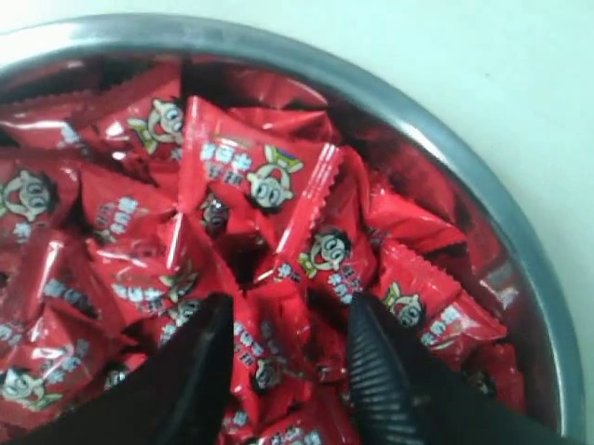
Along the viewing direction, how far away is the spot at pixel (487, 124) (inches)? Tell me briefly.
Maybe 6.1 inches.
how far away is the spot at pixel (21, 286) from the spot at pixel (487, 124)
Answer in inches. Tell me briefly.
5.9 inches
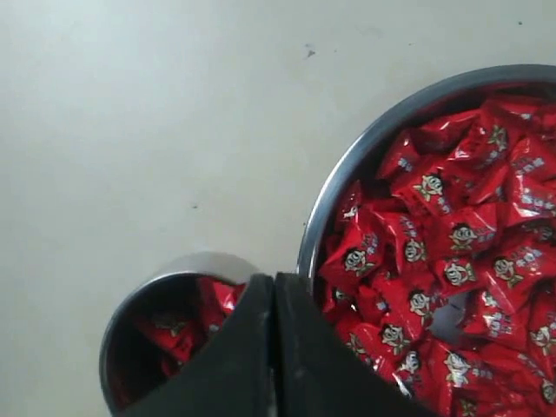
Along the viewing direction, how far away is the spot at pixel (448, 196) (inches)? Tell me briefly.
Maybe 9.0 inches.
how far away is the spot at pixel (448, 196) from the spot at pixel (478, 261)
Answer in inches. Tell me briefly.
1.5 inches
